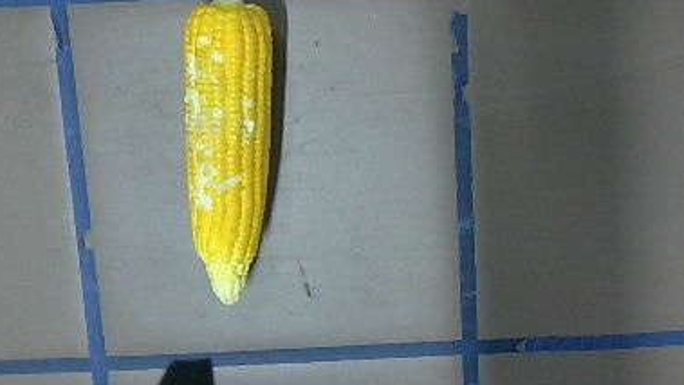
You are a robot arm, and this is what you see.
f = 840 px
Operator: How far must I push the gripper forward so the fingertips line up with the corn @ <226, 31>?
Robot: ~0.305 m
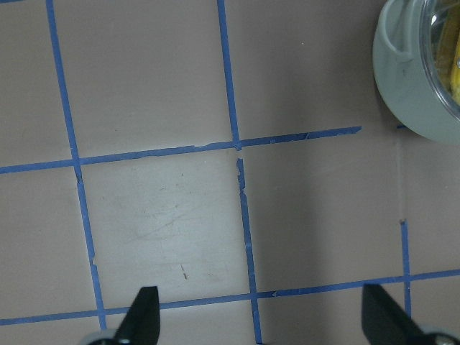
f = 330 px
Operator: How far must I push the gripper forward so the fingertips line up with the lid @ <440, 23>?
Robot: ~0.295 m
